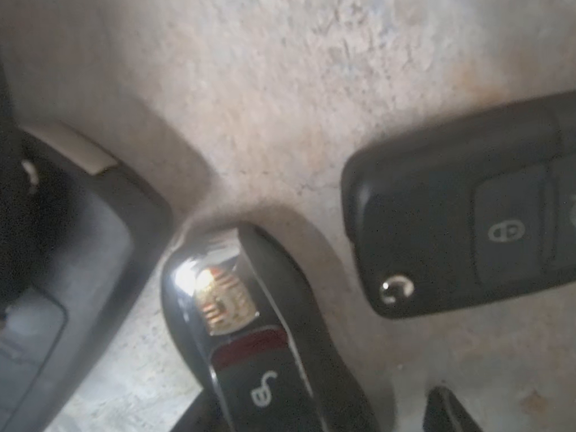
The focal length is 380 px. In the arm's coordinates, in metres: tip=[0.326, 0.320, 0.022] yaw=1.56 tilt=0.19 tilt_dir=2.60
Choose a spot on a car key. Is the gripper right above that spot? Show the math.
Car key: at (276, 356)
Spot straight below the gripper: (326, 399)
Error right in the picture ≈ -0.011 m
Error up in the picture ≈ 0.023 m
Picture right, in the arm's axes = (cos(yaw), sin(yaw)) = (cos(1.56), sin(1.56)) = (0.011, 1.000)
Picture up, in the arm's axes = (-sin(yaw), cos(yaw)) = (-1.000, 0.011)
Move = error right × picture right + error up × picture up = -0.011 × (0.011, 1.000) + 0.023 × (-1.000, 0.011) = (-0.023, -0.011) m
Goal = tip + move = (0.326, 0.320) + (-0.023, -0.011) = (0.303, 0.309) m
Distance to move = √((-0.023)² + (-0.011)²) = 0.025 m
Lined up (within 0.02 m)? 0.025 ≥ 0.02, so no
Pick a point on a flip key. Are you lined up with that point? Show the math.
Flip key: at (524, 197)
Spot straight below the gripper: (326, 399)
Error right in the picture ≈ 0.033 m
Error up in the picture ≈ 0.054 m
Picture right, in the arm's axes = (cos(yaw), sin(yaw)) = (cos(1.56), sin(1.56)) = (0.011, 1.000)
Picture up, in the arm's axes = (-sin(yaw), cos(yaw)) = (-1.000, 0.011)
Move = error right × picture right + error up × picture up = 0.033 × (0.011, 1.000) + 0.054 × (-1.000, 0.011) = (-0.054, 0.034) m
Goal = tip + move = (0.326, 0.320) + (-0.054, 0.034) = (0.272, 0.354) m
Distance to move = √((-0.054)² + 0.034²) = 0.064 m
Lined up (within 0.02 m)? 0.064 ≥ 0.02, so no
